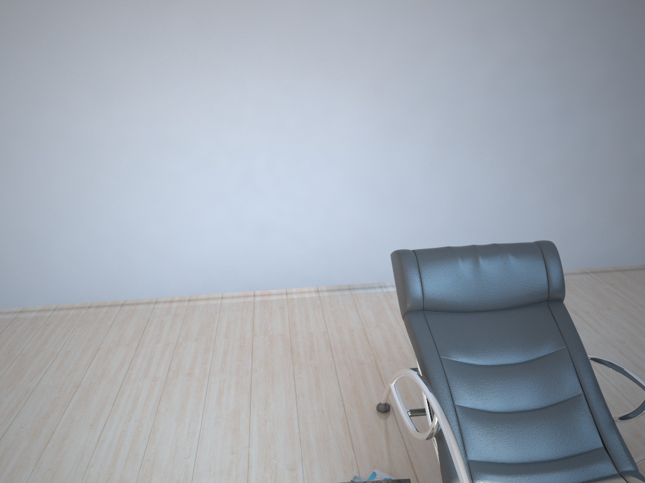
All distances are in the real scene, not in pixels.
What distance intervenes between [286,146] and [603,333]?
2473 mm

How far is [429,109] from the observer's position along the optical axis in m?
3.99

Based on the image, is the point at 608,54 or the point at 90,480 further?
the point at 608,54

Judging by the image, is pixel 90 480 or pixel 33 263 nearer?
pixel 90 480

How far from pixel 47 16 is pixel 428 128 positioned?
2638 mm

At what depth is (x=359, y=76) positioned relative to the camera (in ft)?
12.7

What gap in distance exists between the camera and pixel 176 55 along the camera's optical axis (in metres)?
3.71

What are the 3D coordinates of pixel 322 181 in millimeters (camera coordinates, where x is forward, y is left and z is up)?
(4093, 2, 441)

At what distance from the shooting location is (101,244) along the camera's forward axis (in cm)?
408

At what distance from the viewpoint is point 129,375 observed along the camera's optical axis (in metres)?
3.34

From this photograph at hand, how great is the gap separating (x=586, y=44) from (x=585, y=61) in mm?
119

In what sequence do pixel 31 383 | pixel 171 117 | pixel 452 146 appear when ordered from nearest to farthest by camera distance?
pixel 31 383
pixel 171 117
pixel 452 146

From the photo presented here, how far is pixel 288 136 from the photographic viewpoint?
3958mm

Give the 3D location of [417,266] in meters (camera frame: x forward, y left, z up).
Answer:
(2.43, -0.42, -0.11)

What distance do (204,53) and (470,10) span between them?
1822 mm

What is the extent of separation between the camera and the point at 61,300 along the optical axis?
420 centimetres

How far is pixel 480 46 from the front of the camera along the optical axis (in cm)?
389

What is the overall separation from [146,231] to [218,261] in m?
0.57

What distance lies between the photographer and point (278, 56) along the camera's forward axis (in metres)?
3.78

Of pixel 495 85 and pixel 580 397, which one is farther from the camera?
pixel 495 85

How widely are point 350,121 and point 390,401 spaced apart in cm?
197

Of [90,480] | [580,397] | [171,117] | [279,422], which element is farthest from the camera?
[171,117]

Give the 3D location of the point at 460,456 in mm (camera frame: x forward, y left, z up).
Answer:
(1693, -417, -652)
